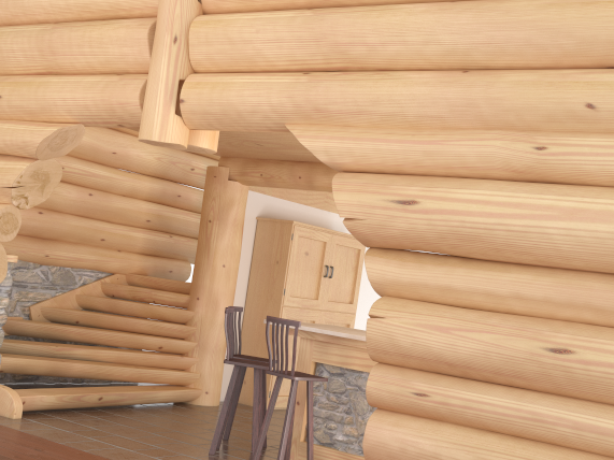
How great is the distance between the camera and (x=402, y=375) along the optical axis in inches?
246

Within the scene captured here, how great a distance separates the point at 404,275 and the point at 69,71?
13.0 ft

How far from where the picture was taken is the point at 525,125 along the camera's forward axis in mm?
6031

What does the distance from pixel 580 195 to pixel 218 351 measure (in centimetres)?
672

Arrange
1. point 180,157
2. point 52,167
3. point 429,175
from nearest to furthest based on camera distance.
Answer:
1. point 429,175
2. point 52,167
3. point 180,157

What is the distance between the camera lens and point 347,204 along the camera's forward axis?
21.5 ft

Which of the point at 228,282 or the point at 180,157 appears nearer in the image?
the point at 228,282

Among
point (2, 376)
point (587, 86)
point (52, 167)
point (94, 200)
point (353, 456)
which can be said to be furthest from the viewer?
point (94, 200)

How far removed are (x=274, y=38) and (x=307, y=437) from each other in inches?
132

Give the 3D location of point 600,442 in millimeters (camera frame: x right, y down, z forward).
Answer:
(1695, 1225, 5440)

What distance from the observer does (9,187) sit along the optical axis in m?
8.94

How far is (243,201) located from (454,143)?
576cm

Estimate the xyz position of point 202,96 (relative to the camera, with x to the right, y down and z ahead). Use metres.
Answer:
(-0.81, -1.04, 7.51)

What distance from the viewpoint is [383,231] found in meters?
6.41

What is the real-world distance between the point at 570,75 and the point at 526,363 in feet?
5.83

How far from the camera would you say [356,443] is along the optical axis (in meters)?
8.31

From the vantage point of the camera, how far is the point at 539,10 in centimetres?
601

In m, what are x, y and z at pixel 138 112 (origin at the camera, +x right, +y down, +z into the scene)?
(-1.39, -0.97, 7.95)

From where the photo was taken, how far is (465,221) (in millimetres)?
6027

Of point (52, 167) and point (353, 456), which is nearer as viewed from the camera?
point (353, 456)

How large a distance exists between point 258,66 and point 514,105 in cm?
220

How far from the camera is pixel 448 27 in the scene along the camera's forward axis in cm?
635
